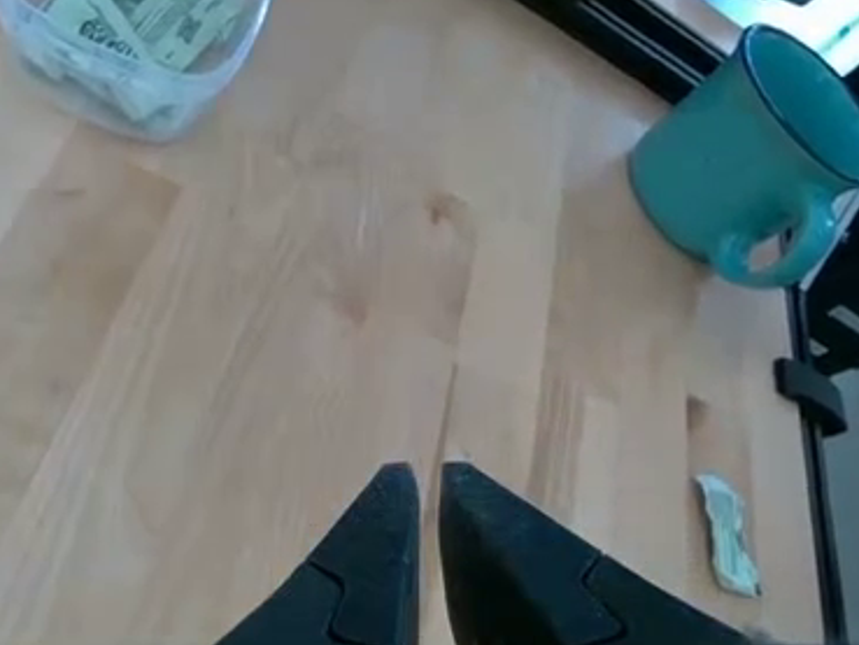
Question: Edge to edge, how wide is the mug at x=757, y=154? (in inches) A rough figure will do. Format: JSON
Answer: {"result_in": 5}

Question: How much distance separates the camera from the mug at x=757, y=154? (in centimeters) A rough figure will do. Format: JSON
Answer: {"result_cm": 40}

